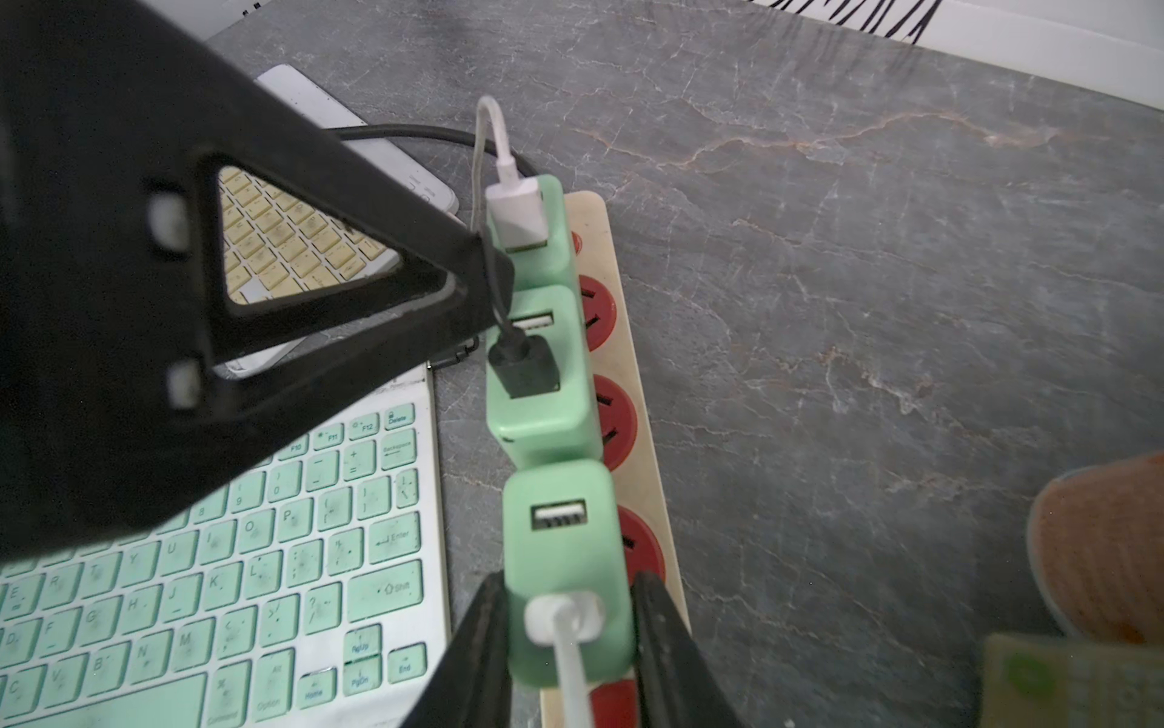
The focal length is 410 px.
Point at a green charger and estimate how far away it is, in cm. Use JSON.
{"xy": [559, 509], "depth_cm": 9.0}
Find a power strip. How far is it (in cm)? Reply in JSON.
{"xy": [628, 451], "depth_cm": 12.8}
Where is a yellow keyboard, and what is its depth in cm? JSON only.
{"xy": [293, 251], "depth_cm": 24.1}
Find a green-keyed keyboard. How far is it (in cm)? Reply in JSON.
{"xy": [268, 613], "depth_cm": 15.6}
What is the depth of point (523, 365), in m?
0.09
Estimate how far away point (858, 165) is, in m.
0.22
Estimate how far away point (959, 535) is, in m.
0.14
